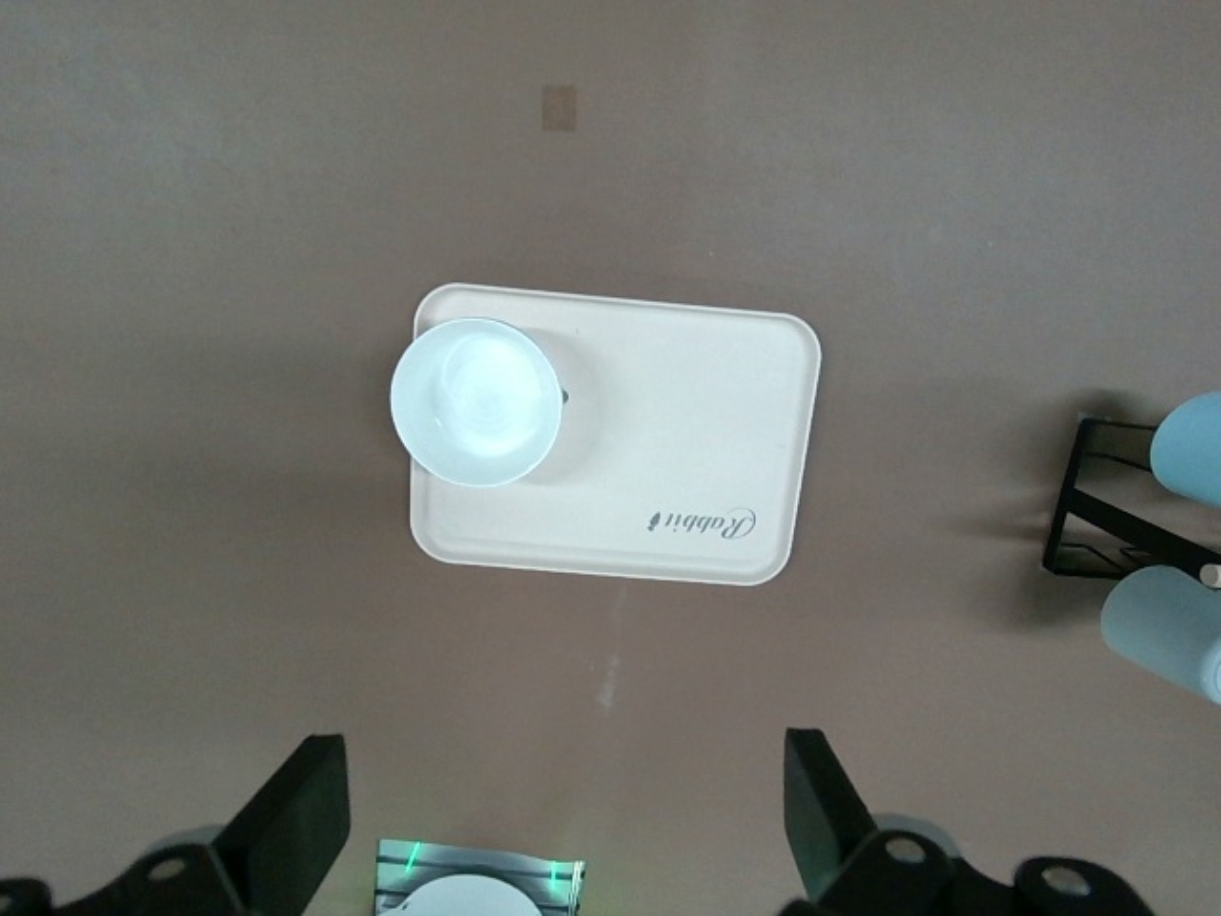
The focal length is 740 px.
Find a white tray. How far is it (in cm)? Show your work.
Position in the image: (668, 478)
Opposite edges: (595, 573), (621, 300)
Span in the image = sqrt((621 - 595)**2 + (573 - 300)**2) = 274 px
True span ~ 22.0 cm
Depth = focal length * true span / span in the image = 740 * 22.0 / 274 = 59.4 cm
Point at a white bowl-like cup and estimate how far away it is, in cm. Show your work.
Position in the image: (477, 395)
Opposite edges: (392, 402), (561, 402)
Span in the image = 561 - 392 = 169 px
True span ~ 11.8 cm
Depth = focal length * true span / span in the image = 740 * 11.8 / 169 = 51.7 cm
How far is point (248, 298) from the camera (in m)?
0.548
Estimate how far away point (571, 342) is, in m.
0.561
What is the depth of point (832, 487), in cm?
59.6
